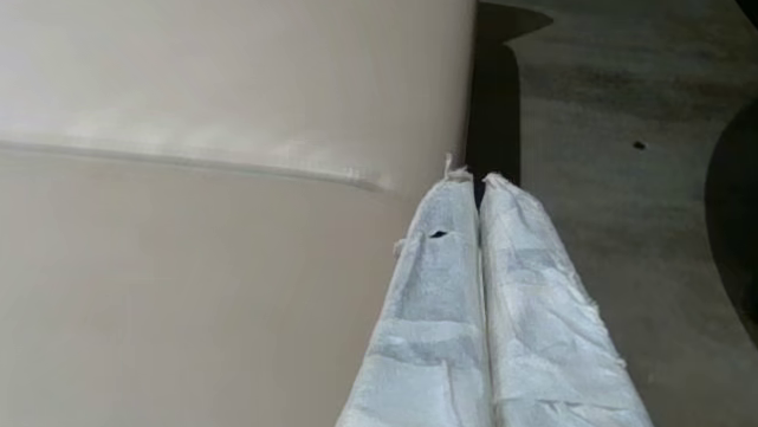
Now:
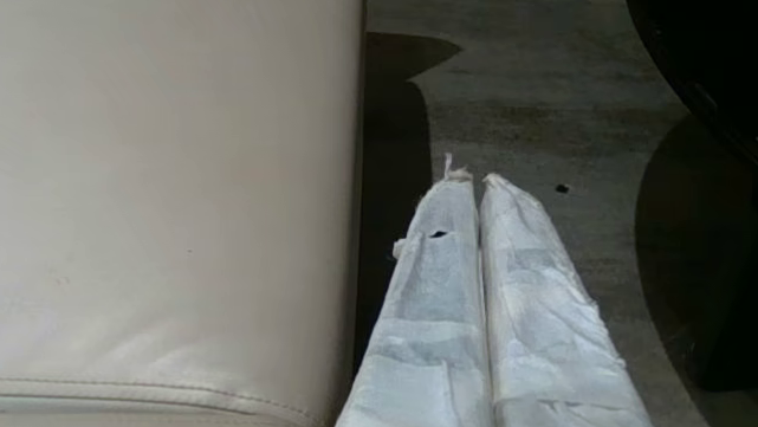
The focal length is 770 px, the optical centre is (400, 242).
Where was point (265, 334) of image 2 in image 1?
[403, 143]
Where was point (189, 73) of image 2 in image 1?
out of view
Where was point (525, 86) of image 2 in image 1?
[611, 57]
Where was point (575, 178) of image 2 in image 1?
[652, 137]
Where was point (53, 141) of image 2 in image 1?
[241, 6]
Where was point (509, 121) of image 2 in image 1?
[594, 85]
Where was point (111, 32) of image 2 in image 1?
out of view
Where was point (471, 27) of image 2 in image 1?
[564, 3]
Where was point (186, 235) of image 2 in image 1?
[343, 75]
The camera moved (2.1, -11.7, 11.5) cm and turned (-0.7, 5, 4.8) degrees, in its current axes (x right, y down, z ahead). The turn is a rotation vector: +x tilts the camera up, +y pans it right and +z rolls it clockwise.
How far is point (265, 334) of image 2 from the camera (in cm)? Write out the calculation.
In image 1: (403, 143)
Lens distortion: small
Corrected for the turn = (403, 143) rotated by (0.7, -5, -4.8) degrees = (327, 136)
Parallax in y = 136 − 334 = -198 px
Pixels from centre = 136 − 242 = -106 px
Depth = (focal length × move down − pixels from centre × move ahead) / parallax = (770 × (-11.7) − (-106) × 11.5) / (-198) = (-9009 − (-1219)) / (-198) = -7790 / (-198) = 39.3 cm
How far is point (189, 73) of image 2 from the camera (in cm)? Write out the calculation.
In image 1: out of view, so can't triangulate
Depth ≈ 51.7 cm
